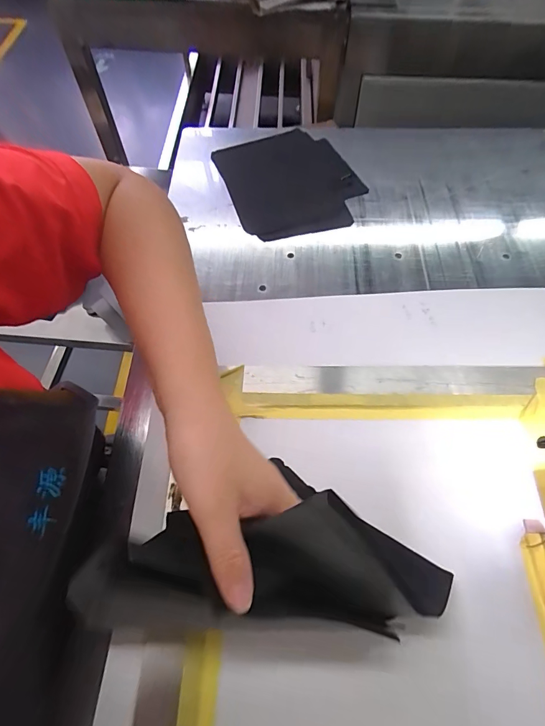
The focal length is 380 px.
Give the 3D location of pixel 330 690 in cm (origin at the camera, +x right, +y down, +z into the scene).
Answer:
(3.8, 21.6, 24.9)

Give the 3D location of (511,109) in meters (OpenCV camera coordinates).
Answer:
(0.509, -0.537, 0.801)

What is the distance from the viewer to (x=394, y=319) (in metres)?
0.383

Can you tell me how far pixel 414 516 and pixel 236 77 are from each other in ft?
6.682

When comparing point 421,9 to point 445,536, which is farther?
point 421,9

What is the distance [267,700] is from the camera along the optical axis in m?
0.247

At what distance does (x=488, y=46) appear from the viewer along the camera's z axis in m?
0.696

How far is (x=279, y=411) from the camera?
1.118ft

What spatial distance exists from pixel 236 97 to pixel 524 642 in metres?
2.187

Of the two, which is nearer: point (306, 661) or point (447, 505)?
point (306, 661)

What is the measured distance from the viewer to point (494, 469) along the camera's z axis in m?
0.306

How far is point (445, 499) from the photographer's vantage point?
300 mm

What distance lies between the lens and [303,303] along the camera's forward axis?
393mm

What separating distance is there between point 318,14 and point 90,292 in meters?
0.663

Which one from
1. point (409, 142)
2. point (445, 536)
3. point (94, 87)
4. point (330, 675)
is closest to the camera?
point (330, 675)

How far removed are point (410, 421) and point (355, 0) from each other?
2.751 feet

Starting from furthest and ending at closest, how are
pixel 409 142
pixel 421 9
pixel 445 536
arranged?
pixel 421 9 → pixel 409 142 → pixel 445 536

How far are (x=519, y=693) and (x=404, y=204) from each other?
0.470 m

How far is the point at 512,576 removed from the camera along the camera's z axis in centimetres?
27.1

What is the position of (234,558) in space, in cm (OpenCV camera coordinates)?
(-1.9, 10.1, 19.9)

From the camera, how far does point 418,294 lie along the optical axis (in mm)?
397

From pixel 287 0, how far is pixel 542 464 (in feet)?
2.673

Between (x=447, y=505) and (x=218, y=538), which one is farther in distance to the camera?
(x=447, y=505)
